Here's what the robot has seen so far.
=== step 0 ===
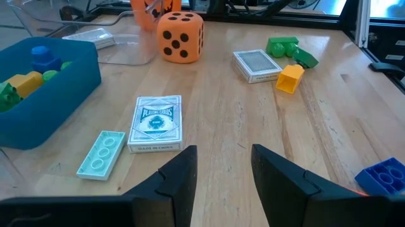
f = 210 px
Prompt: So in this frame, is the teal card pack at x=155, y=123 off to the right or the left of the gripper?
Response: Left.

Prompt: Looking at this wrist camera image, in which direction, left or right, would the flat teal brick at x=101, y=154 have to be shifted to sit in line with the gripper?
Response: Right.

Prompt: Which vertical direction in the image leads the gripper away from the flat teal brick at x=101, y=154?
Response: Up.

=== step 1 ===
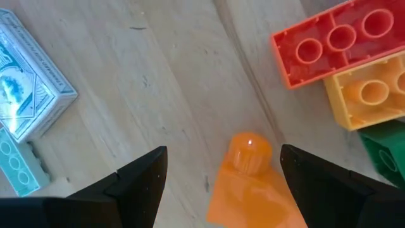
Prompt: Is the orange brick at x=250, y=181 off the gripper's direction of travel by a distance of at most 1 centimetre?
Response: No.

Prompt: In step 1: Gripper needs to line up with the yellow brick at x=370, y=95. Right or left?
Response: Right.

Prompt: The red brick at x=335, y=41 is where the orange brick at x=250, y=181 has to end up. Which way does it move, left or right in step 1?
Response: Right.

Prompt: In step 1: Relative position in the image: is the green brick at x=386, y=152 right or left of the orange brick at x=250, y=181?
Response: Right.

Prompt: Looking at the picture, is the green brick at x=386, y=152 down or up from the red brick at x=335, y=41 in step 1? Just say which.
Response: Down.

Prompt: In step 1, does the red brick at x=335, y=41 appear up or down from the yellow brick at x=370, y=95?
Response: Up.

